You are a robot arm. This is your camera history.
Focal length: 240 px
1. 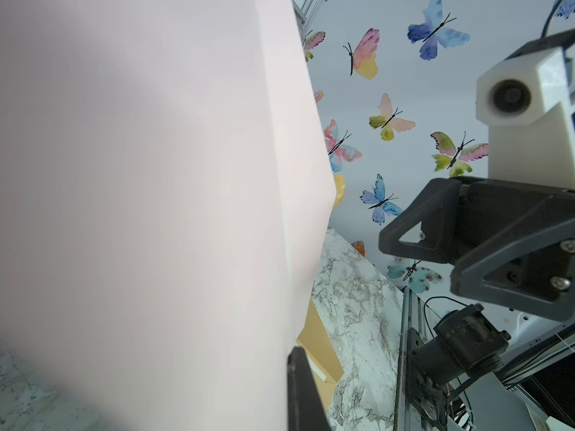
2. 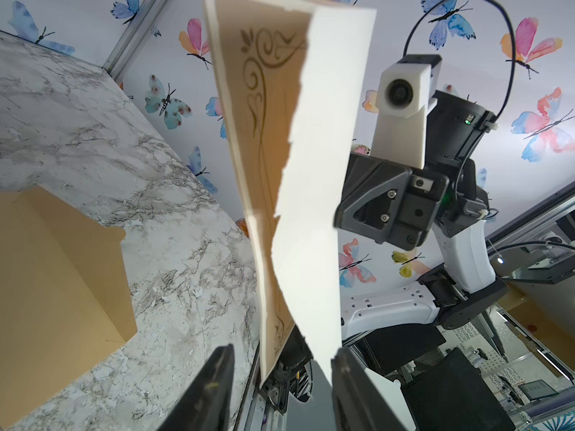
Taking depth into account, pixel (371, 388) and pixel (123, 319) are 13.0 in apart.
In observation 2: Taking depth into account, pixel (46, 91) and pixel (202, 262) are 16.1 in apart.
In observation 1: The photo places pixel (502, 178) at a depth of 6.6 in.
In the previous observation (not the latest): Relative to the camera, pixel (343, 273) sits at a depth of 23.6 in.
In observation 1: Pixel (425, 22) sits 25.0 in from the camera.
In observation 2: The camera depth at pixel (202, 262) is 19.4 in.
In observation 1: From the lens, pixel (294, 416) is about 2.4 in away.
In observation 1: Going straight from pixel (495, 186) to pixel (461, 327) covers 13.9 in.
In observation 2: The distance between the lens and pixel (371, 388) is 2.8 in.
